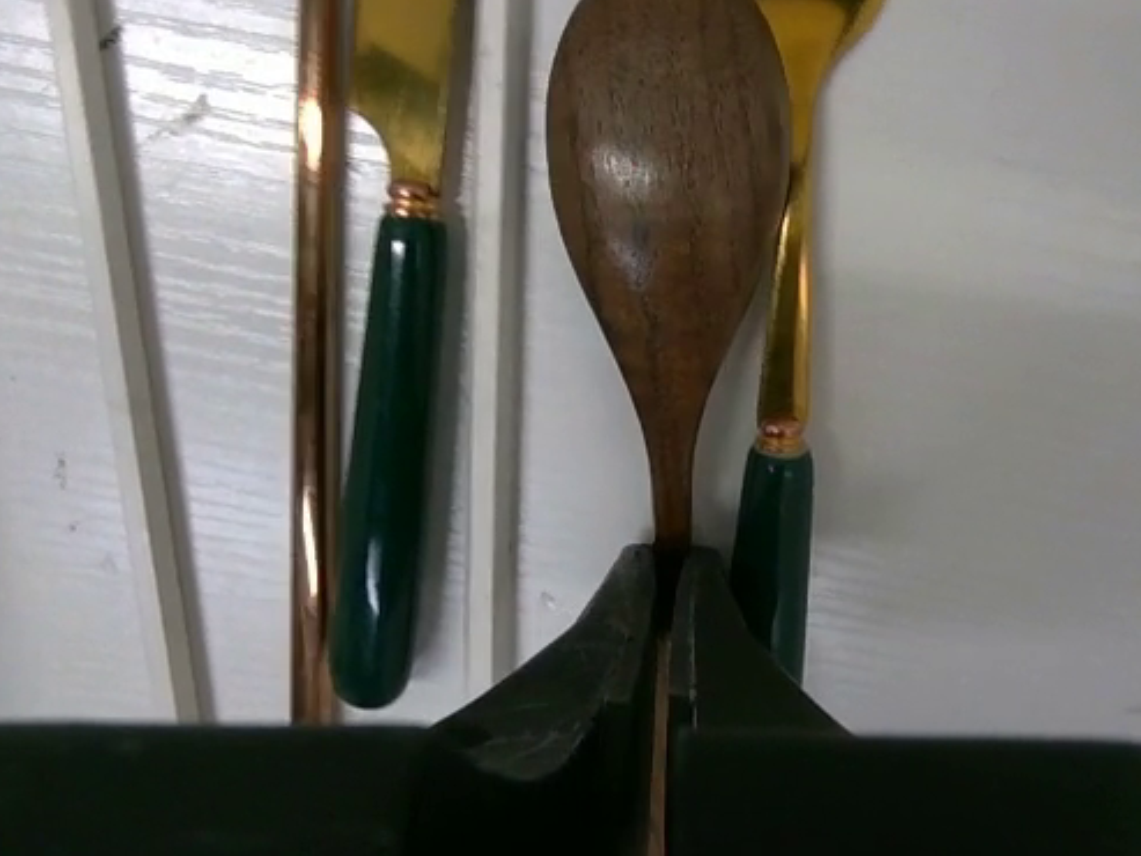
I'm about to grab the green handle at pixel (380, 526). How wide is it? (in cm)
About 1.1 centimeters
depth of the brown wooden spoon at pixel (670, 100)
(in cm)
About 11.3 centimeters
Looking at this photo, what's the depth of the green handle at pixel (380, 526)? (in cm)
About 13.9 centimeters
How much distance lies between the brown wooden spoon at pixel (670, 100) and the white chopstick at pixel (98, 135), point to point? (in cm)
About 8.4 centimeters
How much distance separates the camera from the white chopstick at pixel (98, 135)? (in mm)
About 128 millimeters
